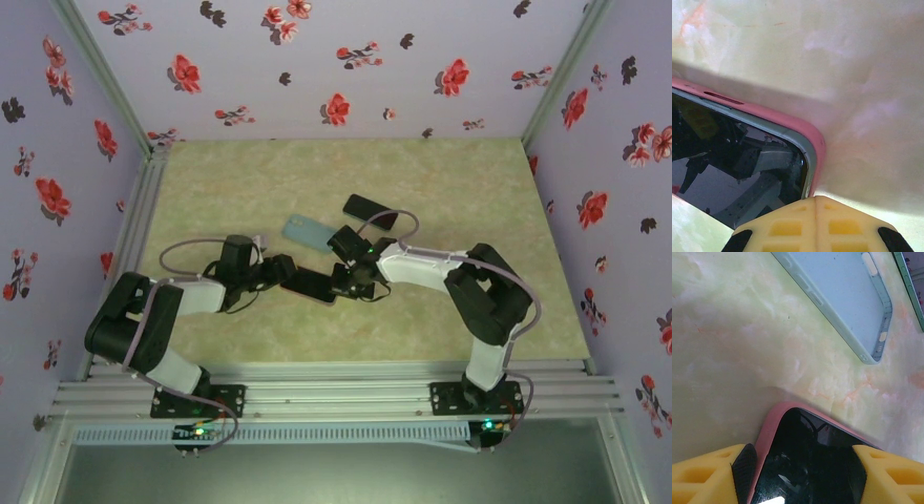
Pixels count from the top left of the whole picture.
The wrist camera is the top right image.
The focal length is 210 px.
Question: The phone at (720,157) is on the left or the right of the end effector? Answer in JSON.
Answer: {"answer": "left"}

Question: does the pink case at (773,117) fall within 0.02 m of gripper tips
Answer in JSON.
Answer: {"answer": false}

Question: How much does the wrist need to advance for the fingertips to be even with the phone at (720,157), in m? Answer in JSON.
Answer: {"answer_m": 0.017}

